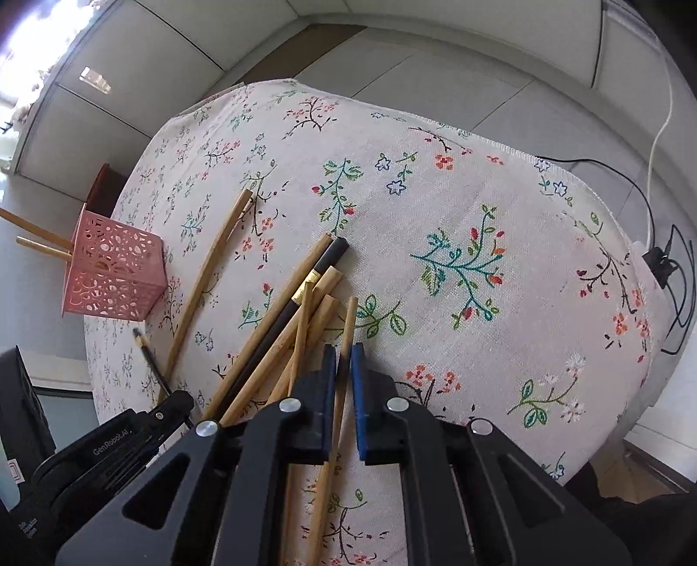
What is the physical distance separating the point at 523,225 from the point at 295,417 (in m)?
0.122

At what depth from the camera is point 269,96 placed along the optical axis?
0.208m

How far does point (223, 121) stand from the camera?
240 millimetres

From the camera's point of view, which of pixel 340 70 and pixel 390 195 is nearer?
pixel 390 195

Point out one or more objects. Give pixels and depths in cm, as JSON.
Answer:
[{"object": "lone bamboo chopstick", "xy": [209, 270], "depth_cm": 18.4}]

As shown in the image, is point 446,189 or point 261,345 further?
point 261,345

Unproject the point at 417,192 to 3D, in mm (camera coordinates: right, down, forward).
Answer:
(37, -48, 127)

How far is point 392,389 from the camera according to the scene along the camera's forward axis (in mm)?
89

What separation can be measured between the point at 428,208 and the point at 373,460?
110 millimetres

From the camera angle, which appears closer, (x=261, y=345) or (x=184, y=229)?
(x=261, y=345)

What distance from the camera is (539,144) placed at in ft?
1.058

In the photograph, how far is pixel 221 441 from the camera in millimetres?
64

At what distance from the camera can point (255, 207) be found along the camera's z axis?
176 millimetres

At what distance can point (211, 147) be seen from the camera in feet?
0.764

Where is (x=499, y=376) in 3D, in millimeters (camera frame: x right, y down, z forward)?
(65, 37, 95)

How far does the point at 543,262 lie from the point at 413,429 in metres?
0.090

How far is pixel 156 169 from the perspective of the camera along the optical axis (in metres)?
0.301

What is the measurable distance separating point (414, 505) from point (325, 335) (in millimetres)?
97
